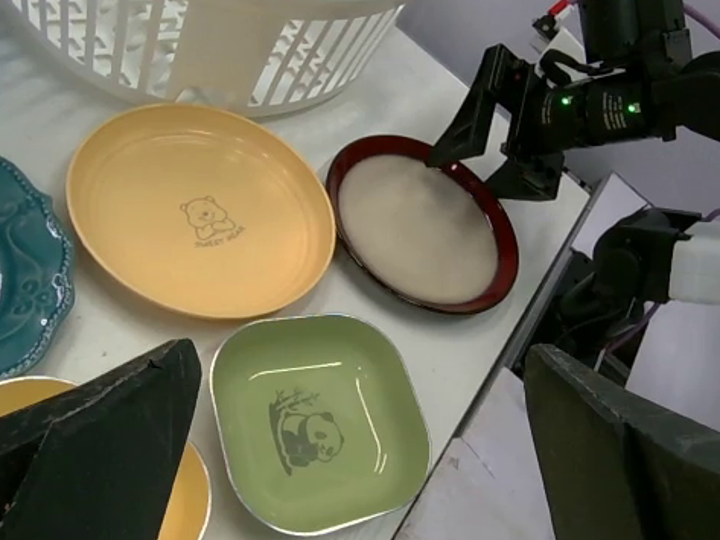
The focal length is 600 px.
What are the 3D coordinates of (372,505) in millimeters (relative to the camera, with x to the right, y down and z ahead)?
(8, 156, 389)

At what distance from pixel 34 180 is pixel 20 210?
46mm

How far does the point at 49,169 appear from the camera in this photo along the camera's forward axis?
0.442 metres

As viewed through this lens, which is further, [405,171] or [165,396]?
[405,171]

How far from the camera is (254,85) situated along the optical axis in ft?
1.672

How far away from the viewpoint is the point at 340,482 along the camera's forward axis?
40.2 centimetres

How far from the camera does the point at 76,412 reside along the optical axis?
9.7 cm

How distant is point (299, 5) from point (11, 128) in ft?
0.756

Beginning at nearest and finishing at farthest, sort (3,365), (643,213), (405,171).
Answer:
(3,365)
(643,213)
(405,171)

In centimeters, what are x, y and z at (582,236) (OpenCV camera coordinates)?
(25.7, -3.9, 68.4)

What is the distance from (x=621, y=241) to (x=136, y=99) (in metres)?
0.421

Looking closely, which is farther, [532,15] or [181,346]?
[532,15]

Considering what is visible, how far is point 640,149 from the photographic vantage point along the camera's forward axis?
0.757 meters

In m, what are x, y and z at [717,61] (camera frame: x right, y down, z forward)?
(0.244, -0.142, 0.400)

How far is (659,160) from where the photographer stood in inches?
29.62

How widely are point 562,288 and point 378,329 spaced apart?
259 mm

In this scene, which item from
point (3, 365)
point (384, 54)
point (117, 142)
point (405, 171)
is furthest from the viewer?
point (384, 54)

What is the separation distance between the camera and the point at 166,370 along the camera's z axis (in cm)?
13.1

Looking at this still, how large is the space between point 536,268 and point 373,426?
0.283 meters

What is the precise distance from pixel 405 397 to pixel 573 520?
12.82 inches

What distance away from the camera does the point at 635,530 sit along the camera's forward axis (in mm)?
82

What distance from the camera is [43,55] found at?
49.7 cm
